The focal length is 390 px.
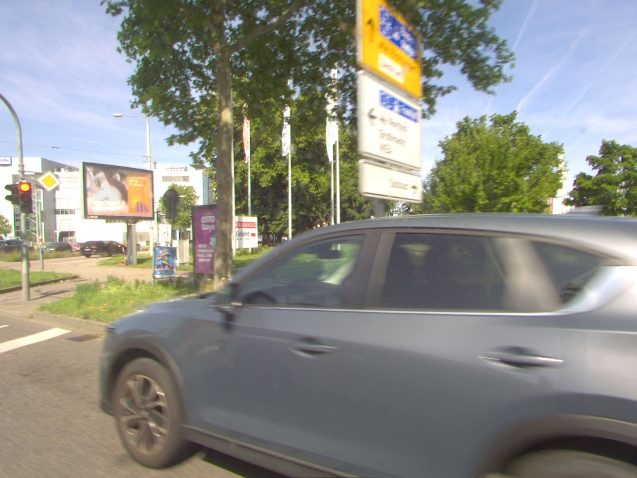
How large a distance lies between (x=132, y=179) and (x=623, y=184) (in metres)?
33.0

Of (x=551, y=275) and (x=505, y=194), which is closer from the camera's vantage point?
(x=551, y=275)

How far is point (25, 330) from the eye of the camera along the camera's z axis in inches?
292

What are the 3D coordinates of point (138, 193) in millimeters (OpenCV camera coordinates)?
(-10241, -2477, 22827)

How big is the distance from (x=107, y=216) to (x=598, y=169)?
33171 millimetres

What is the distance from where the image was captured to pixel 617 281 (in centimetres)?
151

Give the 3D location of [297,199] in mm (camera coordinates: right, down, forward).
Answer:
(-2400, -4567, 47485)

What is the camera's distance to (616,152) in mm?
27717

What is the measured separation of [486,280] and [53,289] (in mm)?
14552

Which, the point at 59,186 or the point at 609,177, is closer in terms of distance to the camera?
the point at 59,186

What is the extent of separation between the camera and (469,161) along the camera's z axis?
12.9 meters

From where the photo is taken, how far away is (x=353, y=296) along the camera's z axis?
366 centimetres

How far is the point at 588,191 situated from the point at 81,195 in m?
32.8

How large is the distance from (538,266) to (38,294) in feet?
45.4

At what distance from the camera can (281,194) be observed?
160 ft

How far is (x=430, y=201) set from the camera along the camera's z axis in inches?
526

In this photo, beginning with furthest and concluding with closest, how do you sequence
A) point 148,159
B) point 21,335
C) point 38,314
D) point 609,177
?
point 148,159
point 609,177
point 38,314
point 21,335

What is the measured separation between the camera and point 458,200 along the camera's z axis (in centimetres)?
1188

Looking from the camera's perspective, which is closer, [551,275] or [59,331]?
[551,275]

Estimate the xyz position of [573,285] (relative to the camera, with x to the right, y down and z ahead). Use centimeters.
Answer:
(117, 21, 174)

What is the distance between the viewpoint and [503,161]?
37.3 ft

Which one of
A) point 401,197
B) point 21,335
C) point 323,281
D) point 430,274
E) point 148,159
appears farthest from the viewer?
point 148,159

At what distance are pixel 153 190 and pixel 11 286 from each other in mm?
11439
